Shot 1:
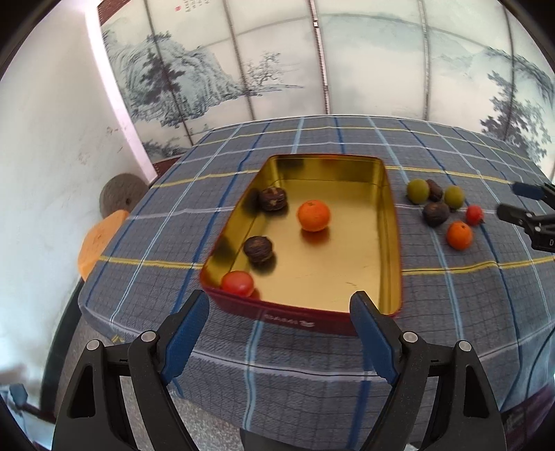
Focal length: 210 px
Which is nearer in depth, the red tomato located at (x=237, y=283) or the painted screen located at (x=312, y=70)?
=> red tomato
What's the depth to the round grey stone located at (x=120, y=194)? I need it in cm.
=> 124.2
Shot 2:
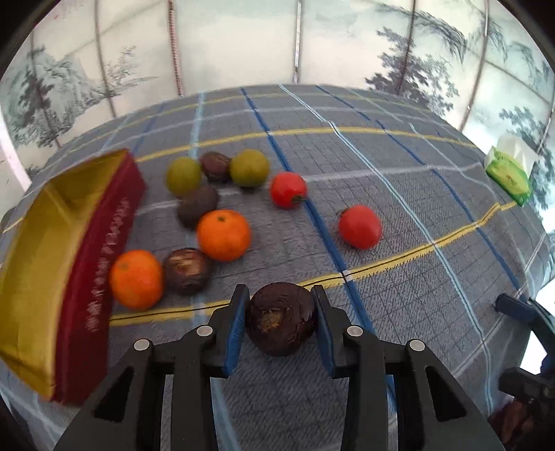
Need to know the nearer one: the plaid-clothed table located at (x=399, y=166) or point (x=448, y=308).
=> point (x=448, y=308)
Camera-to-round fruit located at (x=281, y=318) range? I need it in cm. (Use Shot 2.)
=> 9.5
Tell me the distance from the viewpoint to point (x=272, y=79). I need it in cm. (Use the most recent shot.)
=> 73.8
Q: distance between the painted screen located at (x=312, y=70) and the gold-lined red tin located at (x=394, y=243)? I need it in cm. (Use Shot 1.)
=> 94.2
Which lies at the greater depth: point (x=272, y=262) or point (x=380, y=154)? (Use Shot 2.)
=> point (x=380, y=154)
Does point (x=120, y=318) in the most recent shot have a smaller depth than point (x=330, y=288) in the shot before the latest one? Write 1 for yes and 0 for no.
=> 1
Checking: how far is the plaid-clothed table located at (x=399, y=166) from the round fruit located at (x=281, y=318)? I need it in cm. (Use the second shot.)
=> 24.8
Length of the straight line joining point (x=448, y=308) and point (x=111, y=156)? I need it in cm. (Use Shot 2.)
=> 35.5
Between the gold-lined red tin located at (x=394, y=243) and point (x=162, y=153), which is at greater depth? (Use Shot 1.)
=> point (x=162, y=153)
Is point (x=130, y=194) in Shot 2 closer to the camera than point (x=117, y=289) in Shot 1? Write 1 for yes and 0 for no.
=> 1
